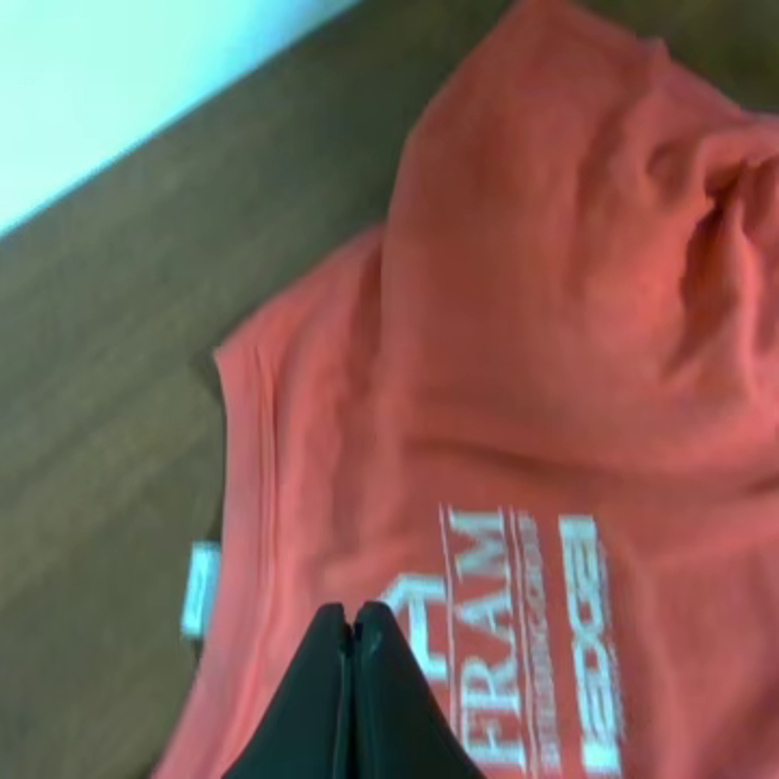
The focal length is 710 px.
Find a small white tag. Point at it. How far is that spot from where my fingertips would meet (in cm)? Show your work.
Where the fingertips would meet: at (355, 639), depth ≈ 9.5 cm
Small white tag: at (197, 589), depth ≈ 28.9 cm
Ahead = object depth - fingertip depth = 28.9 - 9.5 = 19.4 cm
Right of the fingertips ≈ -6.7 cm
Down from the fingertips ≈ 4.8 cm
Straight-line distance = √(ahead² + right² + down²) = √(19.4² + (-6.7)² + 4.8²) = 21.1 cm
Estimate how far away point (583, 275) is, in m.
0.353
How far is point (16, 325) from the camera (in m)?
0.329
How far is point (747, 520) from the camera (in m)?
0.311
